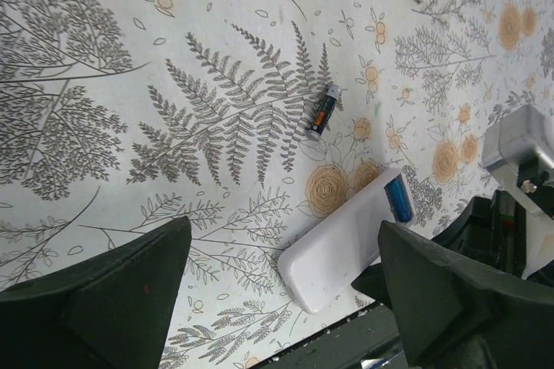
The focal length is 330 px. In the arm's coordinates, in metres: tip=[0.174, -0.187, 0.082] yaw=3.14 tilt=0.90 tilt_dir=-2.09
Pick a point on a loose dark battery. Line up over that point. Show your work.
Loose dark battery: pixel (323, 112)
Spot straight below the gripper: (225, 205)
Error right in the picture ≈ 0.069 m
Error up in the picture ≈ 0.061 m
Picture right, in the arm's axes = (cos(yaw), sin(yaw)) = (cos(3.14), sin(3.14)) = (-1.000, 0.002)
Picture up, in the arm's axes = (-sin(yaw), cos(yaw)) = (-0.002, -1.000)
Move = error right × picture right + error up × picture up = 0.069 × (-1.000, 0.002) + 0.061 × (-0.002, -1.000) = (-0.069, -0.061) m
New position = tip + move = (0.174, -0.187) + (-0.069, -0.061) = (0.105, -0.248) m
Distance to move = √((-0.069)² + (-0.061)²) = 0.092 m
Lined up before moving (within 0.02 m)? 0.092 ≥ 0.02, so no
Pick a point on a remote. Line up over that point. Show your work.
Remote: pixel (343, 239)
Spot straight below the gripper: (225, 205)
Error right in the picture ≈ 0.086 m
Error up in the picture ≈ -0.031 m
Picture right, in the arm's axes = (cos(yaw), sin(yaw)) = (cos(3.14), sin(3.14)) = (-1.000, 0.002)
Picture up, in the arm's axes = (-sin(yaw), cos(yaw)) = (-0.002, -1.000)
Move = error right × picture right + error up × picture up = 0.086 × (-1.000, 0.002) + (-0.031) × (-0.002, -1.000) = (-0.086, 0.031) m
New position = tip + move = (0.174, -0.187) + (-0.086, 0.031) = (0.088, -0.156) m
Distance to move = √((-0.086)² + 0.031²) = 0.091 m
Lined up before moving (within 0.02 m)? 0.091 ≥ 0.02, so no
